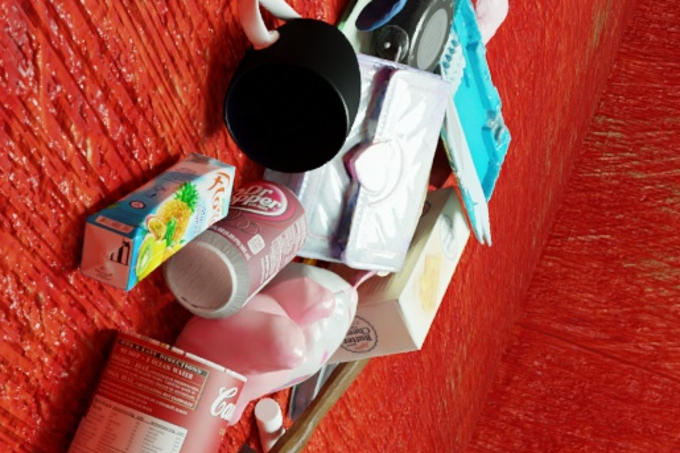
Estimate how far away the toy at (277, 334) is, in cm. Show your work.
Opposite edges: (175, 344), (356, 288)
Real size ≈ 13.9 cm
Size in pixels = √((356 − 175)² + (344 − 288)²) = 189 px
Focal length ≈ 1210 px
Distance = focal length × real size ÷ size in pixels = 1210 × 13.9 ÷ 189 = 89.0 cm
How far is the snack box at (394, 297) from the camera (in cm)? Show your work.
Opposite edges: (447, 188), (373, 357)
Real size ≈ 17.5 cm
Size in pixels = √((447 − 373)² + (357 − 188)²) = 184 px
Distance = focal length × real size ÷ size in pixels = 1210 × 17.5 ÷ 184 = 115.1 cm
